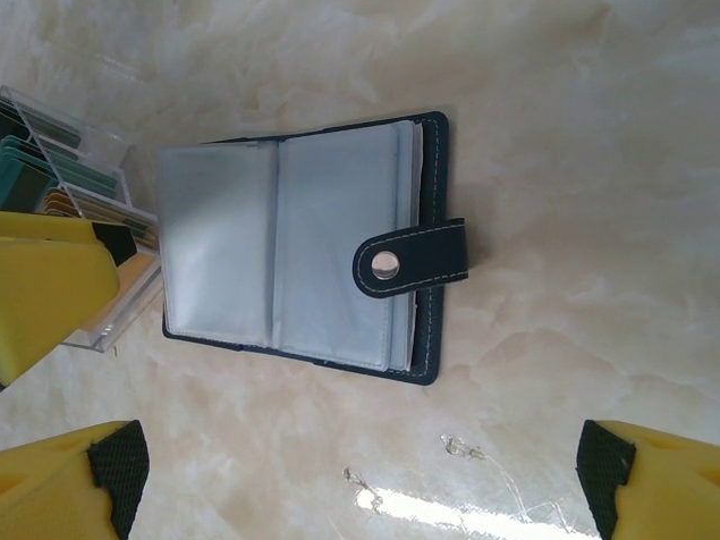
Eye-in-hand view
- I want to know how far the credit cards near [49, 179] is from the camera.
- 244 mm
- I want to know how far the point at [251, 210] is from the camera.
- 213 mm
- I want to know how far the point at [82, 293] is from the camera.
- 120 mm
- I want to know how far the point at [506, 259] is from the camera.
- 158 mm
